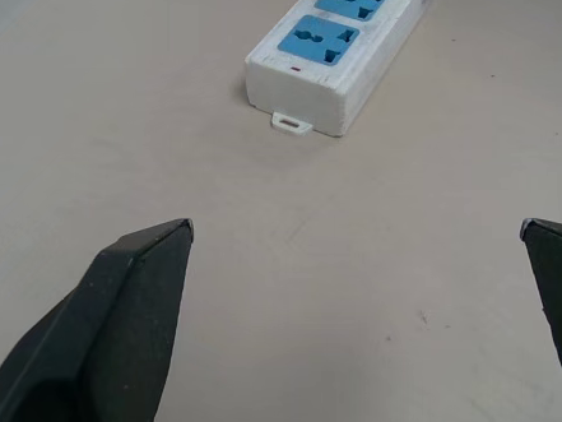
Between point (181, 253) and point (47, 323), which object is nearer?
point (47, 323)

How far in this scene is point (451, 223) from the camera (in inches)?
8.92

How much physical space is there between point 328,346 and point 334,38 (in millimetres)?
148

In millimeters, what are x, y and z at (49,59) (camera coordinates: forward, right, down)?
(312, -142, -93)

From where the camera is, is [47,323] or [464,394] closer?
[47,323]

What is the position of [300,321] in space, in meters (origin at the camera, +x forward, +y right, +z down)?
(0.204, 0.008, 0.045)

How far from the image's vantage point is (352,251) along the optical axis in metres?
0.222

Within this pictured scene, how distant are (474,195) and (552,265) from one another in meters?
0.152

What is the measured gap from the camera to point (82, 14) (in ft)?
1.097

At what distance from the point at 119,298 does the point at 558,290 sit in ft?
0.243

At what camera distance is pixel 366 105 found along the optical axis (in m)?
0.273

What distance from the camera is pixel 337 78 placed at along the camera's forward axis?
23.7 centimetres

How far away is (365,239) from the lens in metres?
0.225

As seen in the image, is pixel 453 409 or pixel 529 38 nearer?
pixel 453 409

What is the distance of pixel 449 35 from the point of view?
0.302 m

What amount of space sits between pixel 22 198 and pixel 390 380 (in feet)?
0.635

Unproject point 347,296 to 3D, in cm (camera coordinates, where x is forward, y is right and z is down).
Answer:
(21.0, 2.8, 3.6)

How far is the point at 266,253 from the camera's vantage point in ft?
0.737

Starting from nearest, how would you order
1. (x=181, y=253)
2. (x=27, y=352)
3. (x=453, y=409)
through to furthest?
(x=27, y=352), (x=181, y=253), (x=453, y=409)

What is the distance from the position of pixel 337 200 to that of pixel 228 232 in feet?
0.173

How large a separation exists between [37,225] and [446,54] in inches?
9.49

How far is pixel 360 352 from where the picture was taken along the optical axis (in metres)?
0.196

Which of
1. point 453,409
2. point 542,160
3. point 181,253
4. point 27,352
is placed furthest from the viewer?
point 542,160
